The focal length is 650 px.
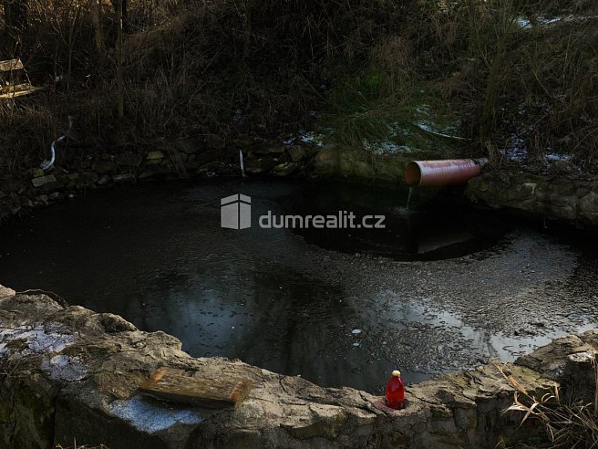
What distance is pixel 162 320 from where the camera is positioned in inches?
215

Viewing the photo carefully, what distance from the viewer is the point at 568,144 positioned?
831cm

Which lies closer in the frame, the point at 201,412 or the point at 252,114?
the point at 201,412

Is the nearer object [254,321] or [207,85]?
[254,321]

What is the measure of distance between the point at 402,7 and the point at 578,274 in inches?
263

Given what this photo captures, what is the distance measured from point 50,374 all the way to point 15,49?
825 centimetres

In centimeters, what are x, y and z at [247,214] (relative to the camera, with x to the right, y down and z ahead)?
(-64, -12, 799)

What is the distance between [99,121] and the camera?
9.46m

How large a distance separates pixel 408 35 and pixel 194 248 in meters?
6.09

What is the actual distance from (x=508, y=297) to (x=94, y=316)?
366 cm

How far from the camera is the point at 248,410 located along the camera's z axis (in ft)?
10.00

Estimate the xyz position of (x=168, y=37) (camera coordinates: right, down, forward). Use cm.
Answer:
(-222, -317, 1092)

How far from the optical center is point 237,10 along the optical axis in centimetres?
1133

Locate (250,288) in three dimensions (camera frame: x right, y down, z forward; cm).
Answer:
(-45, 60, 601)

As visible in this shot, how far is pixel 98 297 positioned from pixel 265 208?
9.50 feet

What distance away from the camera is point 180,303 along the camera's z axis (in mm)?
5753

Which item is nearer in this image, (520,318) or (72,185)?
(520,318)

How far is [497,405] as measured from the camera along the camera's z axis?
3460mm

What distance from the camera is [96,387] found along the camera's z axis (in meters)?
3.14

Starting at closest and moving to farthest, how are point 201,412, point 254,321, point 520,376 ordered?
point 201,412 < point 520,376 < point 254,321

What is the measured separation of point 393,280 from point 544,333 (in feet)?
4.90

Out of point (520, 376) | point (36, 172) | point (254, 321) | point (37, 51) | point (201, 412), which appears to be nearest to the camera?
point (201, 412)

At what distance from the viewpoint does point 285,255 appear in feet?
22.2
